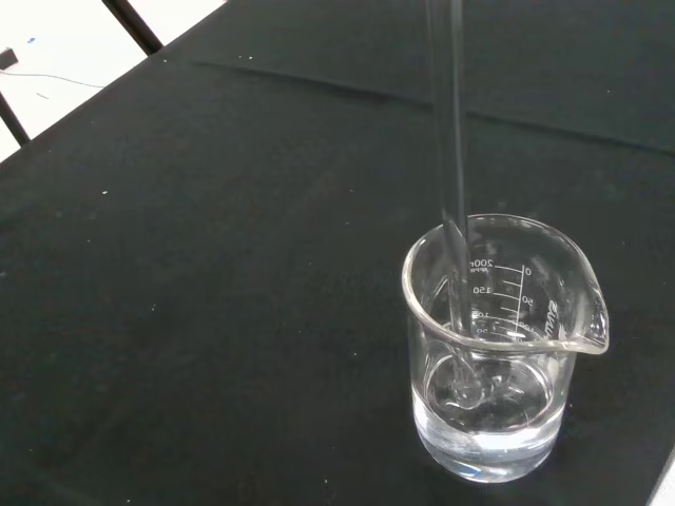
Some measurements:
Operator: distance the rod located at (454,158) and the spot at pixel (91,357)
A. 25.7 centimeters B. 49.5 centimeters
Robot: A.
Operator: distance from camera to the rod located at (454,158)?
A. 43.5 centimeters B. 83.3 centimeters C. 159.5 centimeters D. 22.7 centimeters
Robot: A.
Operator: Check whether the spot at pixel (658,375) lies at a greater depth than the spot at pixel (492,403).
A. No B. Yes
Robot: B.
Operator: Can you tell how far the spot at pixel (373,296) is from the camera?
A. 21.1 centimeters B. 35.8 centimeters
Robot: B.
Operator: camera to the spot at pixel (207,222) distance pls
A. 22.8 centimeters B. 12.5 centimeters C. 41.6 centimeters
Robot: C.
